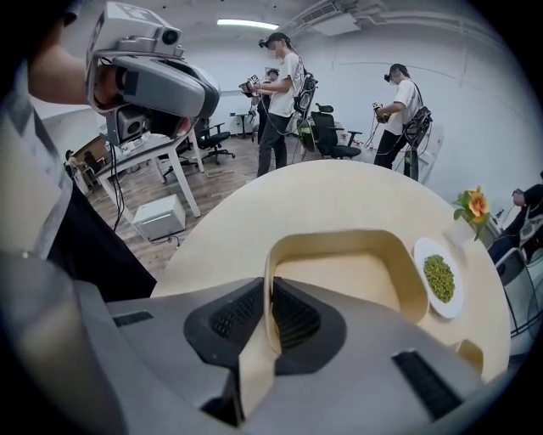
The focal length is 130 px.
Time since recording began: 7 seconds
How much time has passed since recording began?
7 seconds
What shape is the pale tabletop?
Round
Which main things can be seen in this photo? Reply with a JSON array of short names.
["table", "tan container", "plate of green food", "flower", "office chairs", "people", "gripper"]
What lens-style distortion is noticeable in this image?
Wide-angle fisheye distortion
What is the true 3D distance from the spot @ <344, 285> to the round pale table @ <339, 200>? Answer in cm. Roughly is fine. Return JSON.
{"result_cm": 17}
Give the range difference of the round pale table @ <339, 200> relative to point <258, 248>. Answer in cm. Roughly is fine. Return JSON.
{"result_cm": 7}
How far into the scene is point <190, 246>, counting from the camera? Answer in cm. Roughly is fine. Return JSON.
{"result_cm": 17}
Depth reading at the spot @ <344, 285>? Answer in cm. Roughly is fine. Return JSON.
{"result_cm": 13}
